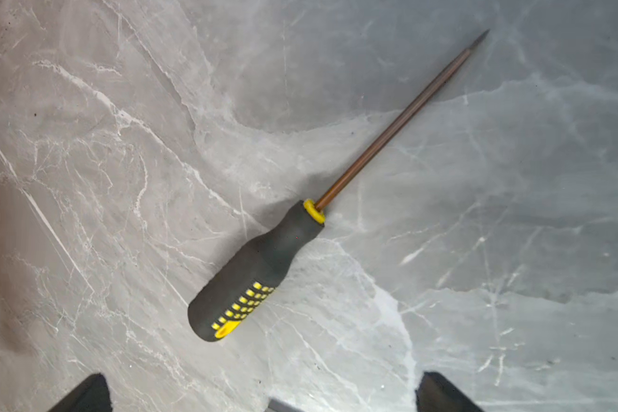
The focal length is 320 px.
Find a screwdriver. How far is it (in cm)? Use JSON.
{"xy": [257, 271], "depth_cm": 15.8}
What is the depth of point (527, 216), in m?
0.127
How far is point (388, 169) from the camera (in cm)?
15.1
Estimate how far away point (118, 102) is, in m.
0.241
